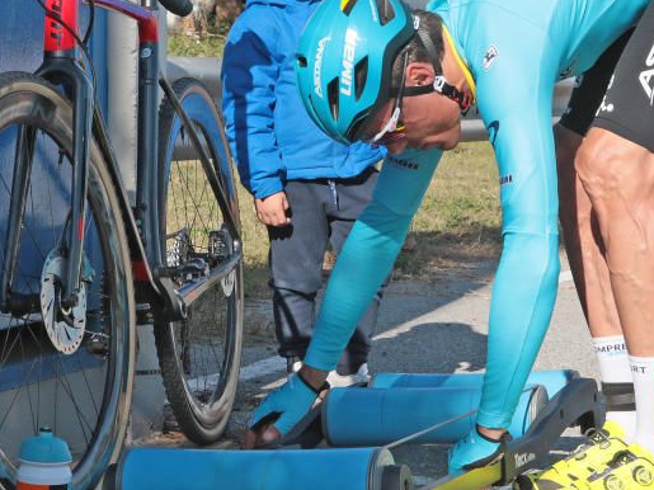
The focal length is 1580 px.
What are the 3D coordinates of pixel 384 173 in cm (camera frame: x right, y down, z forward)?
(16, -20, 434)

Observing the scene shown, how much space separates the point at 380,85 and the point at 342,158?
1.49 metres

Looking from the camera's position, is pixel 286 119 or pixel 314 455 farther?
pixel 286 119

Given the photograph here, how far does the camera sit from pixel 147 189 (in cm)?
449

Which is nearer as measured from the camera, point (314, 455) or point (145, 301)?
point (314, 455)

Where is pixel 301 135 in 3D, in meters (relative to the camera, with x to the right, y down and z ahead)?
(-0.08, -0.35, 5.08)

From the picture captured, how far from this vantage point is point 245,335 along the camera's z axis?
6.41m

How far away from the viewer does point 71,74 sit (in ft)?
12.7

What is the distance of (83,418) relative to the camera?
15.0 ft

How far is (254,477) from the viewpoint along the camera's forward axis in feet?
11.8

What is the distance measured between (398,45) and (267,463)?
39.5 inches

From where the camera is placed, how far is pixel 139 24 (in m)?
4.55

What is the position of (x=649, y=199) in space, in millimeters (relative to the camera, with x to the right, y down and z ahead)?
(822, -115, 4052)

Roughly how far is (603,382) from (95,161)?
5.11 ft

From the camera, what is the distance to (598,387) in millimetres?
4909

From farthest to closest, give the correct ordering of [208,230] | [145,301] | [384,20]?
[208,230] > [145,301] > [384,20]

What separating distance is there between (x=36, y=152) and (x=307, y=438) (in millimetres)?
1122

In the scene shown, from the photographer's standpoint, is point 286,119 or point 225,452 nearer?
point 225,452

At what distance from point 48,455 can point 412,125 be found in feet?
3.71

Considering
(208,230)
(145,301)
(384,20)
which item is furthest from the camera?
(208,230)

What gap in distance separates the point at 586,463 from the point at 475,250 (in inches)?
200

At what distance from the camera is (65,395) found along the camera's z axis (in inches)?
179

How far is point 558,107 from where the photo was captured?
1079 centimetres
